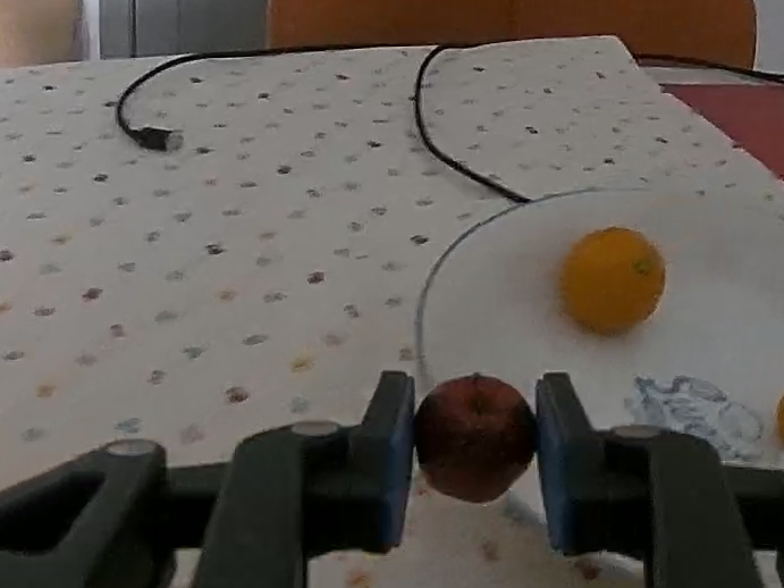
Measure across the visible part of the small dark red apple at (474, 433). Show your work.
Real size ≈ 2.2 cm
Edges: (466, 375), (485, 502)
Apparent size = √((485 − 466)² + (502 − 375)²) = 128 px
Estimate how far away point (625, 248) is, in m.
0.305
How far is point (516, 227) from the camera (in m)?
0.317
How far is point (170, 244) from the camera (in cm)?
32.9
